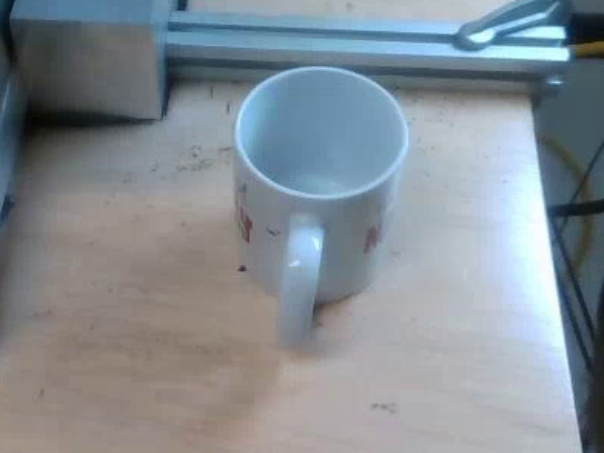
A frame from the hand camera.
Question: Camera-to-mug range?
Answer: 0.515m

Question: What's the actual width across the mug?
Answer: 0.074m

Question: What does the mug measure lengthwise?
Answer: 0.120m

